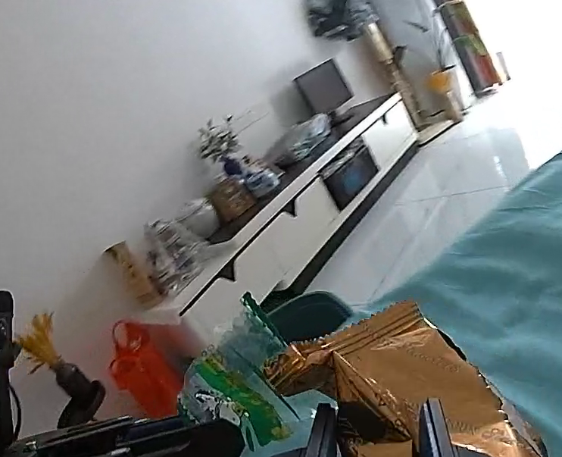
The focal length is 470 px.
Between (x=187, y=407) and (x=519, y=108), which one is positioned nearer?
(x=187, y=407)

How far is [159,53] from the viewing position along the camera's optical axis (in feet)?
6.960

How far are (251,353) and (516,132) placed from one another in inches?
104.90

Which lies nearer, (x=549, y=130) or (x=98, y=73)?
(x=98, y=73)

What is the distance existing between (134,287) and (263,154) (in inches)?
40.78

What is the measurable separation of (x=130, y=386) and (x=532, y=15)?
3.608m

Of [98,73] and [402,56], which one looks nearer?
[98,73]

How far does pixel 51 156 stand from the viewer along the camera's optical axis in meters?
1.732

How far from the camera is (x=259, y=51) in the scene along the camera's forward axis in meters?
2.555

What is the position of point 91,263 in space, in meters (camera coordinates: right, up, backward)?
(-0.773, -0.113, -1.772)

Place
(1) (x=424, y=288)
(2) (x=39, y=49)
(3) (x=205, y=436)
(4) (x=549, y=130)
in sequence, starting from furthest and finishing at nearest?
1. (4) (x=549, y=130)
2. (2) (x=39, y=49)
3. (1) (x=424, y=288)
4. (3) (x=205, y=436)

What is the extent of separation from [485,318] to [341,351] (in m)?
0.149

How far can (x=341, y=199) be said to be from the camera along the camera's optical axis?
7.415 feet

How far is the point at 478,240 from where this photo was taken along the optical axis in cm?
31.0

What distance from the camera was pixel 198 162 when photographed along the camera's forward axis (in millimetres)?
2191

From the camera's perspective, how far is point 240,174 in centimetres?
217.3

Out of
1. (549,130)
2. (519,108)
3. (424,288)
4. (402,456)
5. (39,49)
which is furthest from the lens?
(519,108)

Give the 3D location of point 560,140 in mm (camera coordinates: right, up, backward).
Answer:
(1378, 500, -2034)

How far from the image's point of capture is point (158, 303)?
1753 mm

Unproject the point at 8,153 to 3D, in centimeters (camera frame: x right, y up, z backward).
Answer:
(-109.8, 33.5, -161.9)

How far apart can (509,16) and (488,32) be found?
8.76 inches

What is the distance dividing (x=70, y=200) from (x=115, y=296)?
43.4cm

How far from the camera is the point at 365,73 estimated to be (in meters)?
3.160
